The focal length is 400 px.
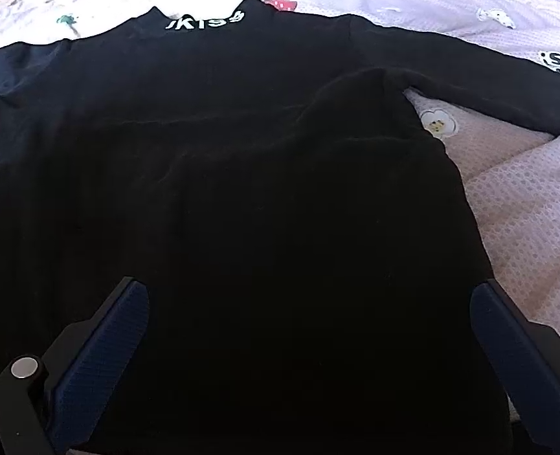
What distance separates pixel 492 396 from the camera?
0.14 metres

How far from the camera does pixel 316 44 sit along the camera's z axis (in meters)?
0.35

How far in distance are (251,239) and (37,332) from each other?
5.20 inches

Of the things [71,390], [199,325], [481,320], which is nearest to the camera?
[71,390]

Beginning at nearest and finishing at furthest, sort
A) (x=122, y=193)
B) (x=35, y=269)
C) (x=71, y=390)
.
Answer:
(x=71, y=390) < (x=35, y=269) < (x=122, y=193)

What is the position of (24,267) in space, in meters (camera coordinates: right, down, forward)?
(-0.158, 0.030, 0.209)

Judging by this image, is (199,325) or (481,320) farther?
(199,325)

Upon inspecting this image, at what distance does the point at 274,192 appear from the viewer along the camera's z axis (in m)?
0.23

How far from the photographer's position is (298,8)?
0.44 m

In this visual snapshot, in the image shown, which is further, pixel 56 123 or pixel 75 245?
pixel 56 123

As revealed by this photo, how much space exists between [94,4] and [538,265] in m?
0.67

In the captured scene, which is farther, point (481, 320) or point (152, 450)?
point (152, 450)

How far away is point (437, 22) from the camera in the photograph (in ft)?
1.32

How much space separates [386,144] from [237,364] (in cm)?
15.7

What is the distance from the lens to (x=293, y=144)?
0.26 meters

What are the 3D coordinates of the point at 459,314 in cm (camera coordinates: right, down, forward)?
(8.0, 4.2, 16.3)

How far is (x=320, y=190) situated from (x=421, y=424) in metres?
0.14

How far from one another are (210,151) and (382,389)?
185 mm

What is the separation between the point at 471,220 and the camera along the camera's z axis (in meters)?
0.19

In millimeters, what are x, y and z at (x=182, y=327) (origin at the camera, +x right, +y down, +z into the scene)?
(-47, 48, 182)

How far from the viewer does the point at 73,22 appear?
0.46 meters

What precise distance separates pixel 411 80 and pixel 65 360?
0.987 ft

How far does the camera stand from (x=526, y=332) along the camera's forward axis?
0.08 metres
